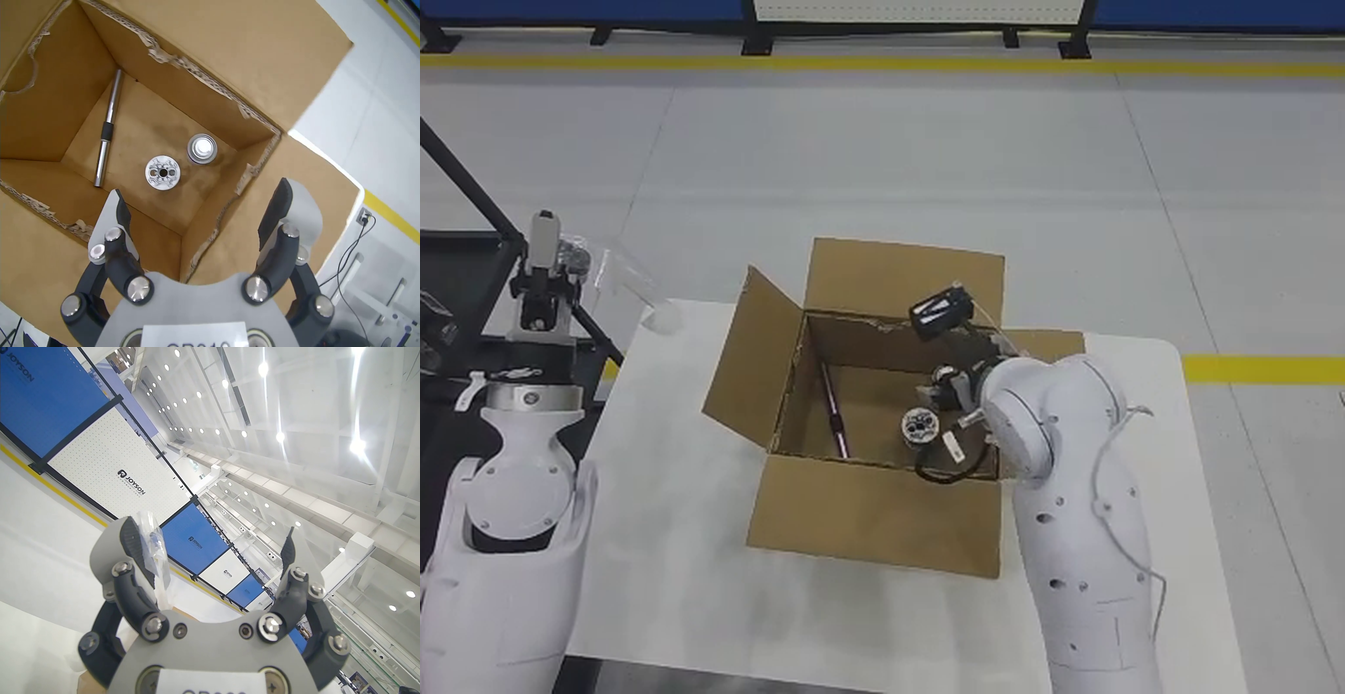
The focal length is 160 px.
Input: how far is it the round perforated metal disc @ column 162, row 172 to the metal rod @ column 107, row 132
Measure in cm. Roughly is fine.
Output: I get 14 cm.
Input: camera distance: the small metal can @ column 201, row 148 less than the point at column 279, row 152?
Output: No.
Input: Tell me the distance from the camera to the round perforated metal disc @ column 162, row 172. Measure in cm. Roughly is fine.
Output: The depth is 28 cm.
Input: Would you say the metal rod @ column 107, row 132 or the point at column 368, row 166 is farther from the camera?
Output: The point at column 368, row 166 is farther.
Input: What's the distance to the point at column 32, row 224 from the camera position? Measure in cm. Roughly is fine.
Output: About 17 cm.
